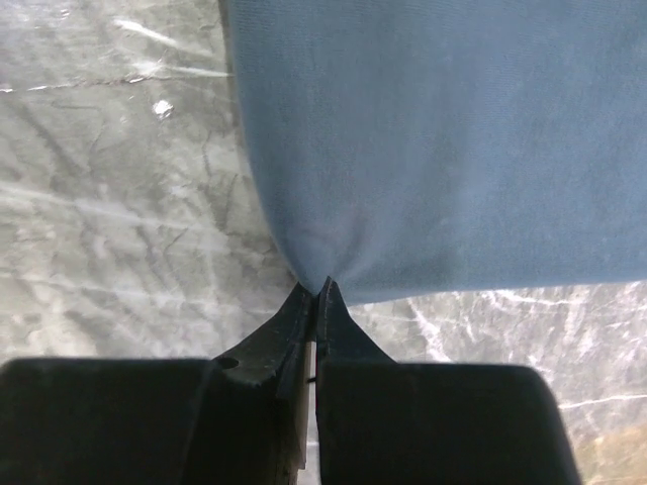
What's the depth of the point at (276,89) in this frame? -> 4.7 inches
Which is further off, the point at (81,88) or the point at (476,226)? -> the point at (476,226)
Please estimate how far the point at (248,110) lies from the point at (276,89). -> 0.4 inches
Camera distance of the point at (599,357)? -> 9.2 inches
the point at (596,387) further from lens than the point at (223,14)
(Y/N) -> Y
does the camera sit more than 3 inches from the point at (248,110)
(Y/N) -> Y
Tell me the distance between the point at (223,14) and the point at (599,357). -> 10.3 inches
